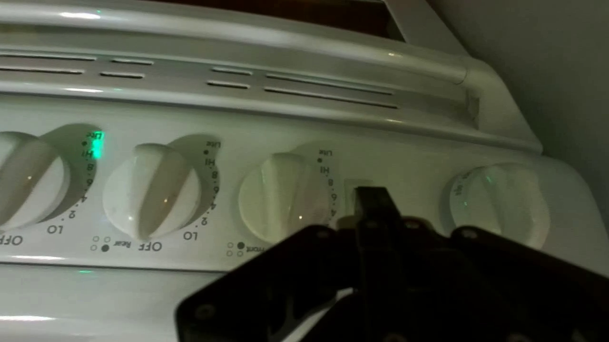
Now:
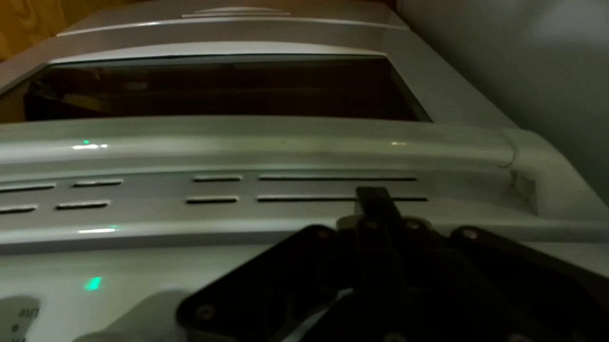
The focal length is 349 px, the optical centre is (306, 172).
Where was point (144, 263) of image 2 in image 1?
[178, 117]
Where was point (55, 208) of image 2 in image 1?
[99, 74]
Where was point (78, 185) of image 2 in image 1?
[115, 61]
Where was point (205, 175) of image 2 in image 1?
[221, 68]
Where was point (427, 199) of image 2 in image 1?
[397, 108]
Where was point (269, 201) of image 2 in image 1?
[274, 91]
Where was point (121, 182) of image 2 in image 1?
[151, 63]
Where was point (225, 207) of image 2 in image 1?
[238, 91]
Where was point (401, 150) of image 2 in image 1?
[382, 58]
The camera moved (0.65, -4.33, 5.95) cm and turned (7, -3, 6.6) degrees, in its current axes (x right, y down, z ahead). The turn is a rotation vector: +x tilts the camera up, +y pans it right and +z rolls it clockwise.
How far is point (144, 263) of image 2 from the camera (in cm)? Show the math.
In image 1: (178, 117)
Lens distortion: small
Corrected for the turn = (178, 117) rotated by (-7, 3, -6.6) degrees = (197, 174)
Shift in y = 174 - 263 = -89 px
Pixels from centre = 174 - 172 = 2 px
Depth = (focal length × move down - pixels from centre × move ahead) / shift = (349 × (-4.33) - 2 × 5.95) / (-89) = (-1511.17 - 11.9) / (-89) = -1523.07 / (-89) = 17.1 cm
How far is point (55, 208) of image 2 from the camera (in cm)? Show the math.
In image 1: (99, 74)
Lens distortion: small
Corrected for the turn = (99, 74) rotated by (-7, 3, -6.6) degrees = (120, 143)
Shift in x = 120 - 55 = 65 px
Pixels from centre = 120 - 306 = -186 px
Depth = (focal length × move right - pixels from centre × move ahead) / shift = (349 × 0.65 - (-186) × 5.95) / 65 = (226.85 - (-1106.7)) / 65 = 1333.55 / 65 = 20.5 cm
